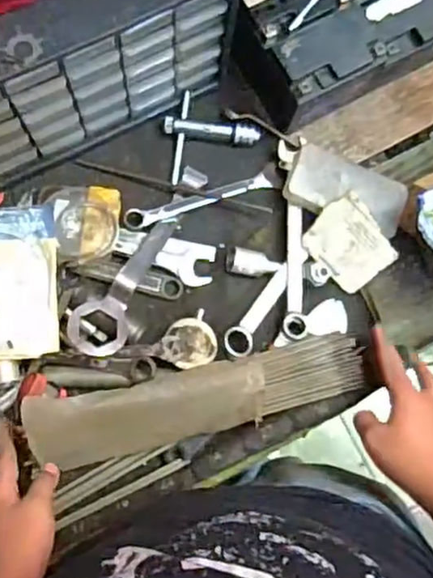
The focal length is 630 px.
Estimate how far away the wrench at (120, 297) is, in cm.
68.0
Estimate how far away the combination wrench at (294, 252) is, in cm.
69.0
